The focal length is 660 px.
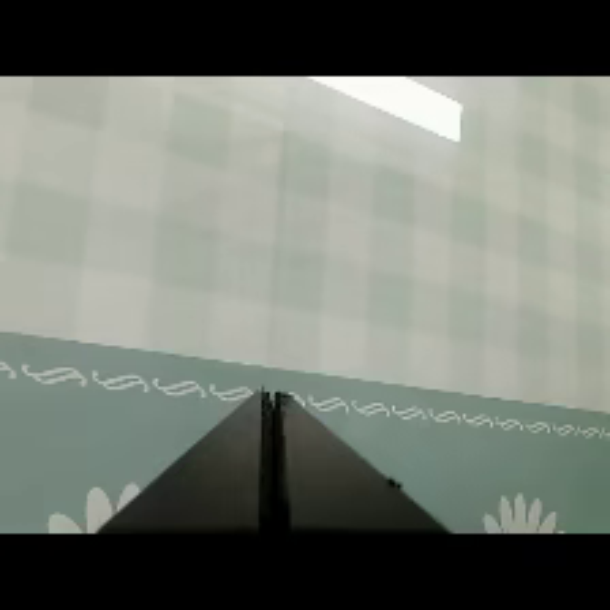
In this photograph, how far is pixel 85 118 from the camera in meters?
0.356

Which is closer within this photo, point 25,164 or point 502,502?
point 25,164

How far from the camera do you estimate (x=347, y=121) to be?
0.456m

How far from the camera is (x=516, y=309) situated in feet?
1.721

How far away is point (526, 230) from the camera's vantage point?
0.544 metres

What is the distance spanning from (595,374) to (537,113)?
0.234 meters

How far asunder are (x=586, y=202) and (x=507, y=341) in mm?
177

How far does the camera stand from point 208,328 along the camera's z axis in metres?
0.379

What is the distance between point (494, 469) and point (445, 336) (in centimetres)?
10.8

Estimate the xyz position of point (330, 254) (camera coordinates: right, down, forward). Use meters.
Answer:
(0.031, -0.040, 0.433)

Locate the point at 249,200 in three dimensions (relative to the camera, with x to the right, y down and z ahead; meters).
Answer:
(-0.022, -0.071, 0.405)

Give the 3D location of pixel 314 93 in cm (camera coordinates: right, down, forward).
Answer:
(2.1, -15.1, 44.4)

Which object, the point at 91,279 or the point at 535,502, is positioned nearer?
the point at 91,279

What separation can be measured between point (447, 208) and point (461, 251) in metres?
0.035

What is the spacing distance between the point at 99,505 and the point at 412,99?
0.360m

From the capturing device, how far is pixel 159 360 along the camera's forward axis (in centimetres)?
36.1

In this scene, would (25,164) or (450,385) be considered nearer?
(25,164)

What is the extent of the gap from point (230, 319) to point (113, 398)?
8.3 centimetres

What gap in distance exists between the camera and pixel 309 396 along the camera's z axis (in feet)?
1.344

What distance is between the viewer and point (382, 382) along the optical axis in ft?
1.452

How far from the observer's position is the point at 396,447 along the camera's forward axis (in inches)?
17.39
